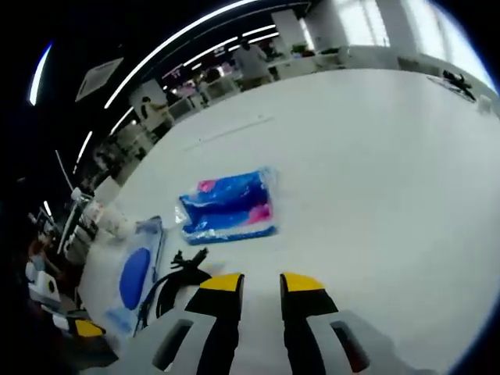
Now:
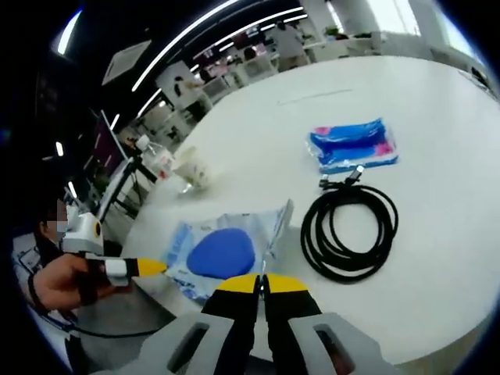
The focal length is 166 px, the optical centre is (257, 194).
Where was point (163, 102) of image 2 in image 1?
[134, 121]
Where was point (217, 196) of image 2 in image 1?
[127, 248]
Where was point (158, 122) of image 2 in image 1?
[128, 141]
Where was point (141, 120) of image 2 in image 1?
[114, 138]
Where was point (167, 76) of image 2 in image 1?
[140, 93]
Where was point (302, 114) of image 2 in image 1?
[209, 157]
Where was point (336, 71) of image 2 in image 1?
[276, 93]
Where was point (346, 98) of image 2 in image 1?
[262, 130]
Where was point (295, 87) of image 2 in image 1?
[226, 117]
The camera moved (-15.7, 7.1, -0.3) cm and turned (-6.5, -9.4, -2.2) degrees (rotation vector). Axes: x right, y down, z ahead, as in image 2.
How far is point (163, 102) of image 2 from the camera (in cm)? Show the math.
Match in image 1: (134, 121)
Lens distortion: too large to triangulate
Depth ≈ 363.3 cm
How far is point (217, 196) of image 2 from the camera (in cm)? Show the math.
Match in image 1: (127, 248)
Lens distortion: too large to triangulate
Depth ≈ 31.6 cm
